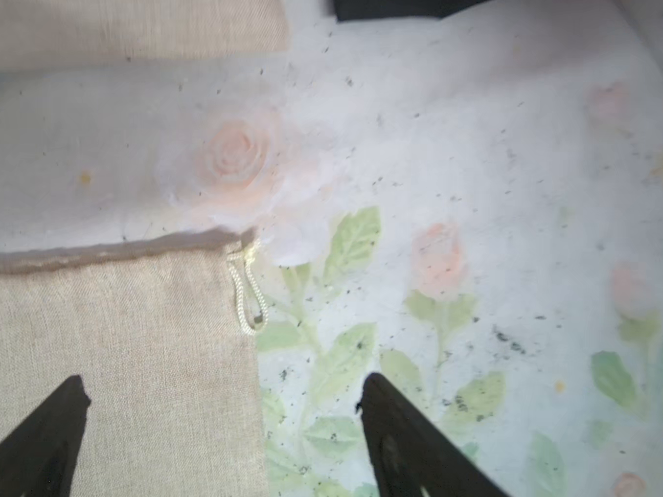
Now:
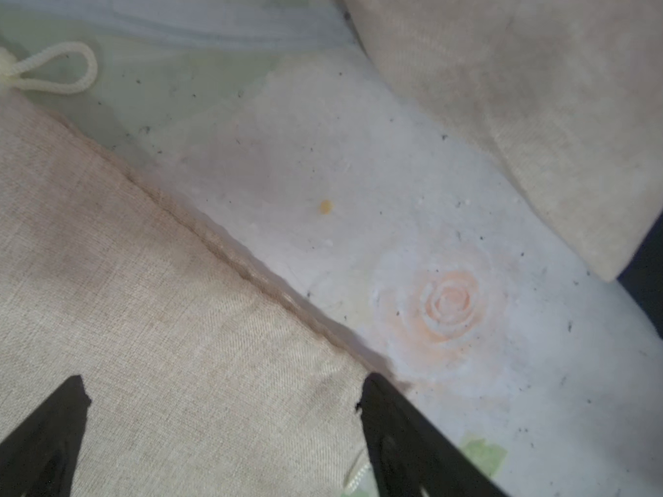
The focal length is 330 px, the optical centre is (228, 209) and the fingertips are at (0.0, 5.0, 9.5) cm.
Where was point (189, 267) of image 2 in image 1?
[13, 294]
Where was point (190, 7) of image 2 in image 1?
out of view
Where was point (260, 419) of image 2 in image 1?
[159, 339]
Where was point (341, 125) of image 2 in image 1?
[51, 121]
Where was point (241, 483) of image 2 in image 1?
[174, 387]
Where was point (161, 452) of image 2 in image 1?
[108, 411]
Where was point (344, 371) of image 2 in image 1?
[174, 264]
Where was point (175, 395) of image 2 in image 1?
[87, 371]
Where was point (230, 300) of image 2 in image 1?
[57, 289]
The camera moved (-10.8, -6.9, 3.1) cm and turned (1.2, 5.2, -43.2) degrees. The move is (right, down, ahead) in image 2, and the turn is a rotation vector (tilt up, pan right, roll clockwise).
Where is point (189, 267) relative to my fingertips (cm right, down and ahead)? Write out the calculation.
Same point in image 1: (13, 294)
Lens distortion: small
With the camera's turn undone = (13, 294) rotated by (-1.2, -5.2, 43.2) degrees = (-33, 113)
Parallax in x = -33 − 189 = -222 px
Pixels from centre = -33 − 228 = -261 px
Depth = (focal length × move right − pixels from centre × move ahead) ÷ parallax = (330 × (-10.8) − (-261) × 3.1) ÷ (-222) = (-3564 − (-809.1)) ÷ (-222) = -2754.9 ÷ (-222) = 12.4 cm
Right of the camera ≈ -1.5 cm
Down from the camera ≈ 2.0 cm
Offset = (right, down, depth) − fingertips = (-1.5, 2.0, 12.4) − (0.0, 5.0, 9.5) = (-1.5, -3.0, 2.9) cm
Between the fingers? no
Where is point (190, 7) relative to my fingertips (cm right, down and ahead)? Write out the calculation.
Same point in image 1: out of view, so can't triangulate
Depth by eye ≈ 13.0 cm
Right of the camera ≈ -1.5 cm
Down from the camera ≈ -7.5 cm
Offset = (right, down, depth) − fingertips = (-1.5, -7.5, 13.0) − (0.0, 5.0, 9.5) = (-1.5, -12.5, 3.5) cm
Between the fingers? no
